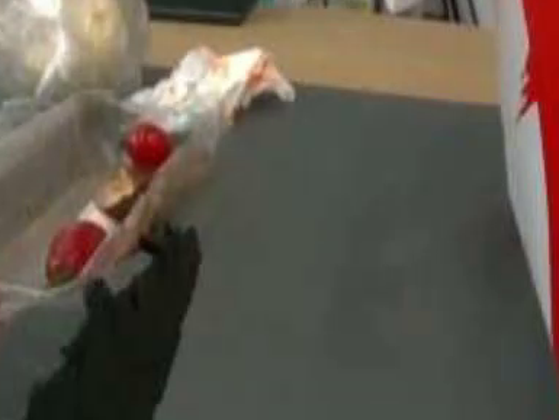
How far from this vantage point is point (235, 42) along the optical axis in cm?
73.4

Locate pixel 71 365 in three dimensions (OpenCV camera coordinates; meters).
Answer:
(-0.025, 0.015, 0.095)

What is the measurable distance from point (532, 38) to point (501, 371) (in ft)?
0.47

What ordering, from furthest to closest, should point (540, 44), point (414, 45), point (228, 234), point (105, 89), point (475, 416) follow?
point (414, 45) → point (105, 89) → point (228, 234) → point (475, 416) → point (540, 44)

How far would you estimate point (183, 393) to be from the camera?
31.3 cm

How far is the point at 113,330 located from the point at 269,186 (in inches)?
14.44

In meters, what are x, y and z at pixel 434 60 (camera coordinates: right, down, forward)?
(0.156, -0.114, 0.704)

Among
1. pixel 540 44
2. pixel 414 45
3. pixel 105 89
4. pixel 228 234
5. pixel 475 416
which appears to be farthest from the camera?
pixel 414 45

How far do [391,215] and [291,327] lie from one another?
0.384 feet

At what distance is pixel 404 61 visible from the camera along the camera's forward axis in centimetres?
70.1

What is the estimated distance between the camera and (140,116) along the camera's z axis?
1.734ft

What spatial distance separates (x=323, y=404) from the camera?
304mm

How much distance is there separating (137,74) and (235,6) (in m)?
0.23

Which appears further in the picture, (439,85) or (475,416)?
(439,85)

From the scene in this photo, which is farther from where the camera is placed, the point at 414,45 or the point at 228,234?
the point at 414,45

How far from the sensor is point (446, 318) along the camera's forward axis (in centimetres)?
35.2

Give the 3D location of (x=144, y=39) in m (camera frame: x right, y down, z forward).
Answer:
(-0.099, -0.097, 0.583)

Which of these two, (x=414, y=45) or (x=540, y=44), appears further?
(x=414, y=45)

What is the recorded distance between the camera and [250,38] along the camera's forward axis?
742mm

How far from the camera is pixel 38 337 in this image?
0.323 ft

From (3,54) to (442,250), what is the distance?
12.97 inches

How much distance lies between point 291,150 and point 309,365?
0.670 feet

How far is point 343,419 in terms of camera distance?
0.974ft
